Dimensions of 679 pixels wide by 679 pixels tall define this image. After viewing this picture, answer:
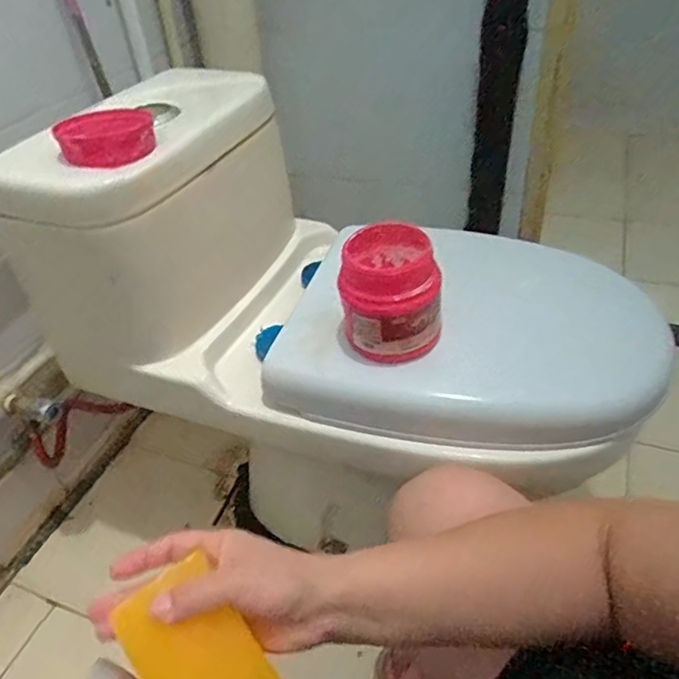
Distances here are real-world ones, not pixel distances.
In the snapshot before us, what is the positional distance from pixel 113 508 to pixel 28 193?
637mm

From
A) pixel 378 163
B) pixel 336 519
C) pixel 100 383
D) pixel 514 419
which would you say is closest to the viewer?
pixel 514 419

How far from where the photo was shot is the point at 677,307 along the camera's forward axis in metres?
1.31

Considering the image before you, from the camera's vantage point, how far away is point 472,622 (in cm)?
37.9

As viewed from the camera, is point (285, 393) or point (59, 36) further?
point (59, 36)

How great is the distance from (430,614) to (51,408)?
1.967 feet

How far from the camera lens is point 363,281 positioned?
20.65 inches

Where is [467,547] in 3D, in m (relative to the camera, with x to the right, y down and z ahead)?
(0.088, 0.143, 0.395)

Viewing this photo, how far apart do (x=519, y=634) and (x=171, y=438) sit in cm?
81.2

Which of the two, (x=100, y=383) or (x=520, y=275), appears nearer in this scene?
(x=100, y=383)

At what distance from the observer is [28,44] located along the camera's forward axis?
2.801 feet

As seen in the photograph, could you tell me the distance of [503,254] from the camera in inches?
30.44

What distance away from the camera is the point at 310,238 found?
0.92 m

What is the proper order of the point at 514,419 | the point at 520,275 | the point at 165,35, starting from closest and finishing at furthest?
1. the point at 514,419
2. the point at 520,275
3. the point at 165,35

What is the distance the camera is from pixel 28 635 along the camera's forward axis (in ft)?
2.86

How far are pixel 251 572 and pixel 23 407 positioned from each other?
1.826 feet

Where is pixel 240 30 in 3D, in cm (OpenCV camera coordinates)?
(-19.1, -59.8, 111.2)

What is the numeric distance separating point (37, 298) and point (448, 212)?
3.299 ft

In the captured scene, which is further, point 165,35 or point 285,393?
point 165,35

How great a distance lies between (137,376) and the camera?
663 millimetres

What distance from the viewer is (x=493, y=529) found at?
15.89 inches

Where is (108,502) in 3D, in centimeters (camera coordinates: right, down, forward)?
(-40.8, 28.8, 101.6)

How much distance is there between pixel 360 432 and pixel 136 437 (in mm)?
638
